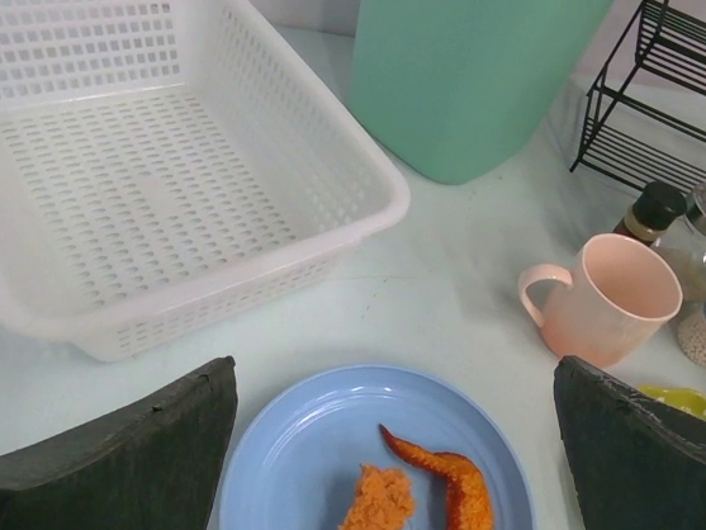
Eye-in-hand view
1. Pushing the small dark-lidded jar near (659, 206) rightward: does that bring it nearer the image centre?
No
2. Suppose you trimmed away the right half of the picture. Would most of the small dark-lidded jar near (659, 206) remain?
No
